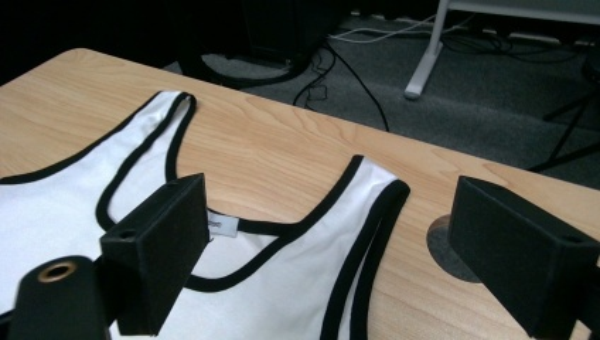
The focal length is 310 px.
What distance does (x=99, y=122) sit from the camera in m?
0.33

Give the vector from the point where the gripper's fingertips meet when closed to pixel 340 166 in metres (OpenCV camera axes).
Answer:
(0.026, -0.009, 0.147)

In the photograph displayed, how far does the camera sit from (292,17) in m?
1.35

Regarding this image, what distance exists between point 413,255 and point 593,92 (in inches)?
55.81

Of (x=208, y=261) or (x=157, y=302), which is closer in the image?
(x=157, y=302)

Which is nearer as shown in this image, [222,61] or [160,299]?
[160,299]

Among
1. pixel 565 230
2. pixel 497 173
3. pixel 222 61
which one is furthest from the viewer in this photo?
pixel 222 61

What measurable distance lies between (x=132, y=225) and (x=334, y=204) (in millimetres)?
171

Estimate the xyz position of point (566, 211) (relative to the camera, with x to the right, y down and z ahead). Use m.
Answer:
(0.188, 0.030, 0.215)

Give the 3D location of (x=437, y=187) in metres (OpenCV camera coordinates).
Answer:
(0.107, 0.014, 0.238)

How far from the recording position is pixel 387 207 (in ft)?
0.71

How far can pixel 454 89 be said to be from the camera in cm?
142.0

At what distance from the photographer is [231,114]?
317mm

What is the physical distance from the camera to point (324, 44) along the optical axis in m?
1.78

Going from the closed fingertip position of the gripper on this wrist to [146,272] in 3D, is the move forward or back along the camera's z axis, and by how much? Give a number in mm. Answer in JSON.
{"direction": "back", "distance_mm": 48}

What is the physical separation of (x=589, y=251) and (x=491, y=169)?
20.8 cm

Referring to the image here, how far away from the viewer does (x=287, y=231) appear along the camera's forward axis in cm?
21.1

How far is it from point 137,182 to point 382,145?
8.47 inches

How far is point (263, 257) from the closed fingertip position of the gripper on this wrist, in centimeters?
10.4

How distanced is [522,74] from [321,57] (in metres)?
0.99

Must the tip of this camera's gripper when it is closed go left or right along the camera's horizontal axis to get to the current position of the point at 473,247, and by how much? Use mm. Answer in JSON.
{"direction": "right", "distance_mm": 42}

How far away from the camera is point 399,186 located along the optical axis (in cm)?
22.5

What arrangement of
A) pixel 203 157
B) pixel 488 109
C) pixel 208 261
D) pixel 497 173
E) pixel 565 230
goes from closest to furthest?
pixel 565 230, pixel 208 261, pixel 497 173, pixel 203 157, pixel 488 109

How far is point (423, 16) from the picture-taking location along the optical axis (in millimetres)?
1762

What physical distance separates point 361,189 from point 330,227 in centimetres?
3.9

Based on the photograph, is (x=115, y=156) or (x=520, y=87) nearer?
(x=115, y=156)

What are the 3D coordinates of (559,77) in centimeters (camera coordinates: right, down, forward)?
(120.6, -42.8, 141.5)
